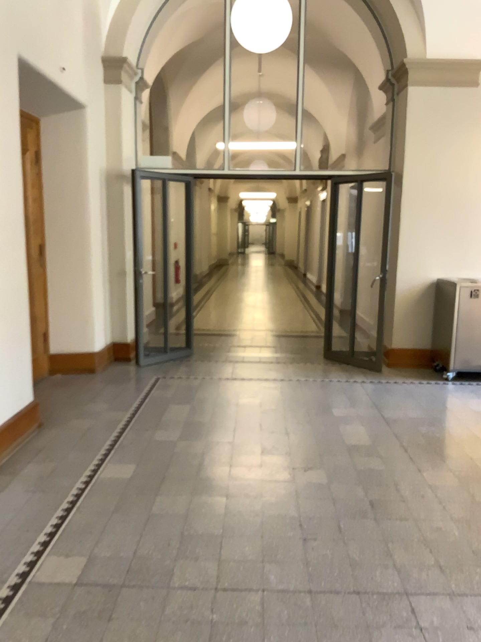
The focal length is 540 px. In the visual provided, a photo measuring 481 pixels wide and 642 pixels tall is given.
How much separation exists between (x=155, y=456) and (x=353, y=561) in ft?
5.19

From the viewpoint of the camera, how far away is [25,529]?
2691mm

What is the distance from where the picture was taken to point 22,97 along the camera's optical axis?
4.25 metres

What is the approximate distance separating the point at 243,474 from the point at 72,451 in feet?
3.90

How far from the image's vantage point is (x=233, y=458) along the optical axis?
11.7 feet

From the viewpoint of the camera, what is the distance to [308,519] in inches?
111

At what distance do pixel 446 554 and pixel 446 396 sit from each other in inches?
99.2

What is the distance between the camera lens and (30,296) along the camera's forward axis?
4633mm

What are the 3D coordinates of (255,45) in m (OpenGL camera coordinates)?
(0.13, 2.12, -4.26)

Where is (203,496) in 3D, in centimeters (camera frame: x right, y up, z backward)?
(-21, -104, -306)

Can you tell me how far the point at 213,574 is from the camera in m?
2.37

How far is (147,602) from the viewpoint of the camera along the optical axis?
7.19 ft

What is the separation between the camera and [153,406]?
4.60m

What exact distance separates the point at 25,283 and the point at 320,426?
2448 millimetres

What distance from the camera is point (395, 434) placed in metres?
4.02

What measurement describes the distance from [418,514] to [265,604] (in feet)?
3.65

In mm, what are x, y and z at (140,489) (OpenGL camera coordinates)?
(-579, -1020, -3143)

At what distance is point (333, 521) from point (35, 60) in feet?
12.3
